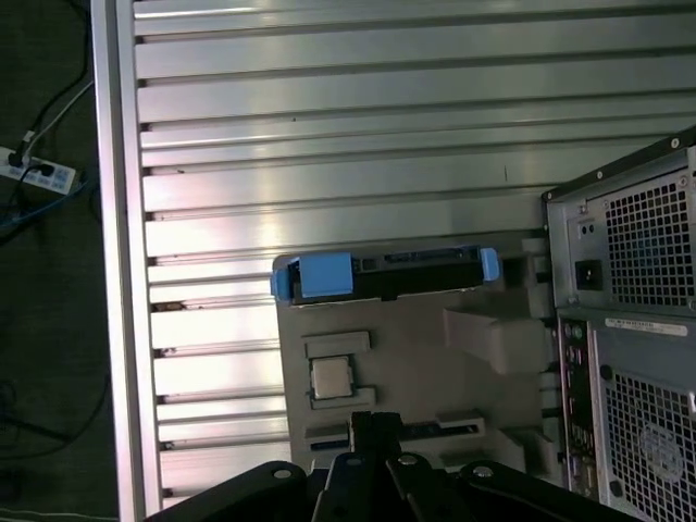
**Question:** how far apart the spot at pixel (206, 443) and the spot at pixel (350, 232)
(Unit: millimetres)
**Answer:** 222 mm

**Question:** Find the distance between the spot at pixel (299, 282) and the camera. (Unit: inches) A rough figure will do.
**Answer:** 9 in

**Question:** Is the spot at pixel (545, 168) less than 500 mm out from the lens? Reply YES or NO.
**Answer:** YES

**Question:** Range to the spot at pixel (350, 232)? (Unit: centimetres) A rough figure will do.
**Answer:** 38 cm

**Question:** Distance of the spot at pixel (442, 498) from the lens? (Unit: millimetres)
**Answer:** 93 mm

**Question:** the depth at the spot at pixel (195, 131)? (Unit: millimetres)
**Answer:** 383 mm

